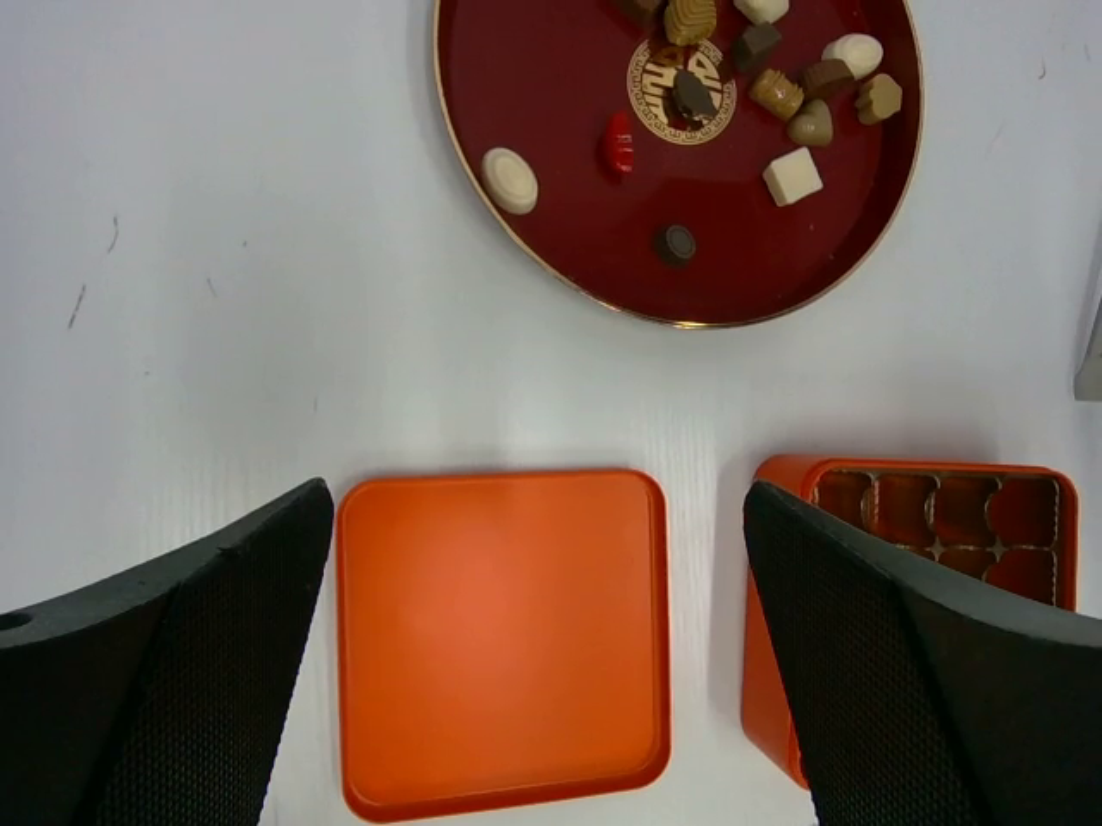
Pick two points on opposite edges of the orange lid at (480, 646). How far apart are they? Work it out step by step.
Physical size ≈ 18.6 cm
Endpoints: (339, 650), (666, 642)
Size in the image = √((666 − 339)² + (650 − 642)²) = 327 px
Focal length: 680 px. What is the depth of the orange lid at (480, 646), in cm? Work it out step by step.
Depth = focal length × physical size / size in the image = 680 × 18.6 / 327 = 38.7 cm
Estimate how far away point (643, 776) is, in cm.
39.3
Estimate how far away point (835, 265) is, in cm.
41.5
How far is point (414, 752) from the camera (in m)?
0.37
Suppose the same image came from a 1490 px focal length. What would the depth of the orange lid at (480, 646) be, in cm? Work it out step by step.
Depth = focal length × physical size / size in the image = 1490 × 18.6 / 327 = 84.8 cm
